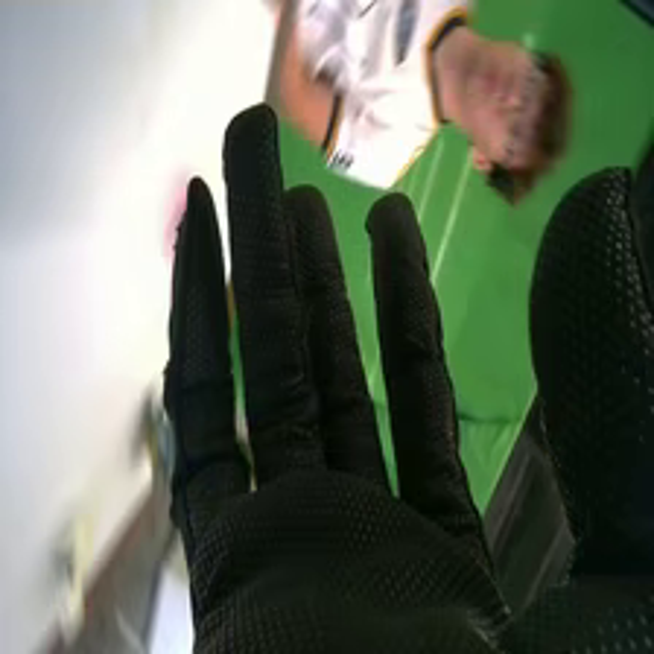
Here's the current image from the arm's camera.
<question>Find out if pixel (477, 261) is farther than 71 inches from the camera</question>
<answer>no</answer>
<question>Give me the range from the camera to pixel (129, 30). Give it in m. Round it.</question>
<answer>0.16 metres</answer>
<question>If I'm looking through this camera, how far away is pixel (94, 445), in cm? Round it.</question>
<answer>23 centimetres</answer>
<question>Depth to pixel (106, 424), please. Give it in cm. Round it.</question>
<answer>23 centimetres</answer>
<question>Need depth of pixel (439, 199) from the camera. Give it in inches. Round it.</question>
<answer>47 inches</answer>
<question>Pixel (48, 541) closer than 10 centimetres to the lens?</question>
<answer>no</answer>
